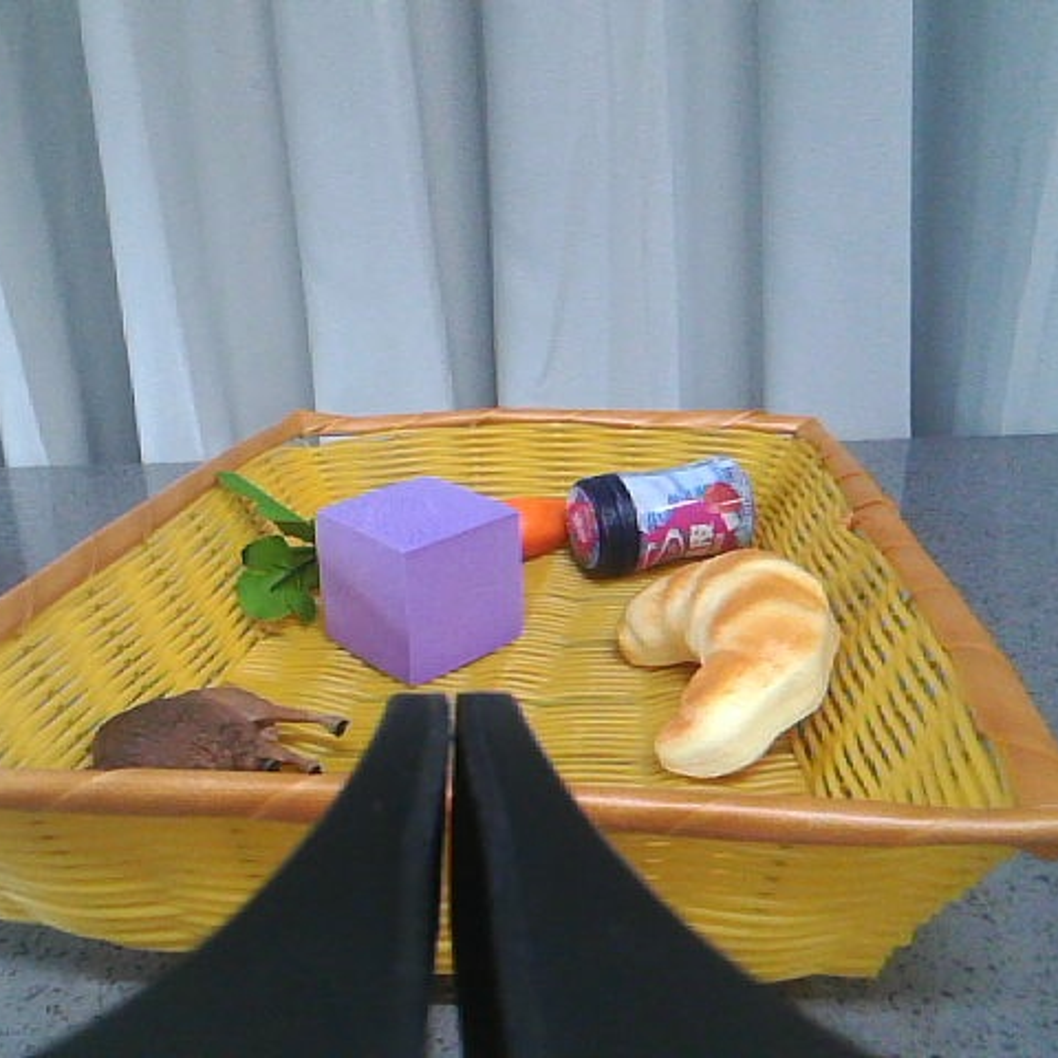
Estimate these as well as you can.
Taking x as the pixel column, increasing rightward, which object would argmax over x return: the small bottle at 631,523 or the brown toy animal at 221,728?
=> the small bottle
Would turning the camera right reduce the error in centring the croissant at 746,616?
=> yes
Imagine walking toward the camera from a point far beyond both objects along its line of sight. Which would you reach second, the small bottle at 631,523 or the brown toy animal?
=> the brown toy animal
